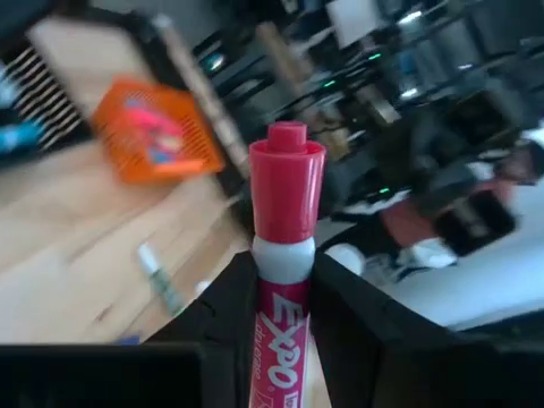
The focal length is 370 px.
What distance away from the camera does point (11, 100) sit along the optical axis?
0.963ft

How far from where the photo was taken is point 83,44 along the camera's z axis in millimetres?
438

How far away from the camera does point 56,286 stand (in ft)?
0.901

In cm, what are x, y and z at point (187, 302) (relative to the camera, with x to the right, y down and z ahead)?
(-9.4, 10.9, 40.2)

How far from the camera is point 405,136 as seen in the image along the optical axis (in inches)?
12.51

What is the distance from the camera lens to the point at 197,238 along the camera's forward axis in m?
0.472

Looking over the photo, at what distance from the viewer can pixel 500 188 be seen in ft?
1.093

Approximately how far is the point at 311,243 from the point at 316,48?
240.2 cm

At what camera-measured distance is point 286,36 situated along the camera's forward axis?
6.700 ft

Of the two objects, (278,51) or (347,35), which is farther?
(347,35)

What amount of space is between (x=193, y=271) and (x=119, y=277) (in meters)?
0.111

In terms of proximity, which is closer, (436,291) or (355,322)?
(355,322)

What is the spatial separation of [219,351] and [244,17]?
4.418m

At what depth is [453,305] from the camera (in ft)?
12.487

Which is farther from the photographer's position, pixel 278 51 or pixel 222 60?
pixel 222 60

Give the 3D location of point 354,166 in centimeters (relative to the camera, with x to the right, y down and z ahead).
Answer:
(13.4, -6.2, 61.5)

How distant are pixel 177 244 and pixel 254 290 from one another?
0.364 m
